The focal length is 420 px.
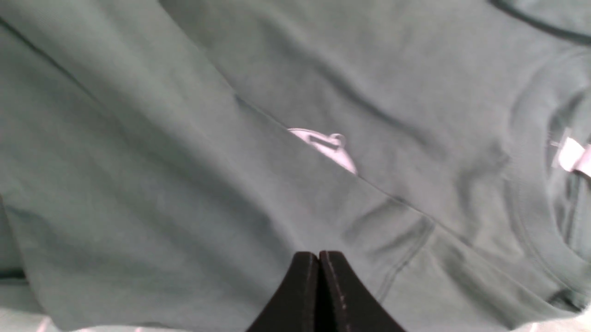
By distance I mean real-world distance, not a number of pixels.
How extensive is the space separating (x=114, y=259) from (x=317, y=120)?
0.467 feet

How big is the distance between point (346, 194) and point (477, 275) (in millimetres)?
104

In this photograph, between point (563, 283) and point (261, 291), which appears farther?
point (563, 283)

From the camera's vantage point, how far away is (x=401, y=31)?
270mm

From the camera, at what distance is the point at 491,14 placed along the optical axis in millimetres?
282

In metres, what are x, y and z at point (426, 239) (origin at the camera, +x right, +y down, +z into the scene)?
(0.079, 0.042, 0.272)

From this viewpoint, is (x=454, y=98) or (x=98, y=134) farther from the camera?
(x=454, y=98)

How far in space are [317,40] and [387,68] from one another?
48 millimetres

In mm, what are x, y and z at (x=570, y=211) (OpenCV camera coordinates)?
(183, 26, 289)

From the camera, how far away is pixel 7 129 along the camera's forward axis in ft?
0.742

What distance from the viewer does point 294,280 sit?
9.6 centimetres

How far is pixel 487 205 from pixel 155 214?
0.209 meters

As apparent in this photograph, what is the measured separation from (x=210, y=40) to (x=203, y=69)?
0.057ft

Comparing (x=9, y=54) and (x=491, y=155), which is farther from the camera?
(x=491, y=155)

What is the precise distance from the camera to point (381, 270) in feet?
0.870

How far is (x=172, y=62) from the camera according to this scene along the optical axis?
0.241 metres

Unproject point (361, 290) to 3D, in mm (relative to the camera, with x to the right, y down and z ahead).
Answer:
(13, 26, 92)

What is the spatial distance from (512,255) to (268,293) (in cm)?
16.4

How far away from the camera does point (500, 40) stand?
0.928 feet

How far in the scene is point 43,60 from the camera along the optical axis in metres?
0.230

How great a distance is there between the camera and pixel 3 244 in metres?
0.226
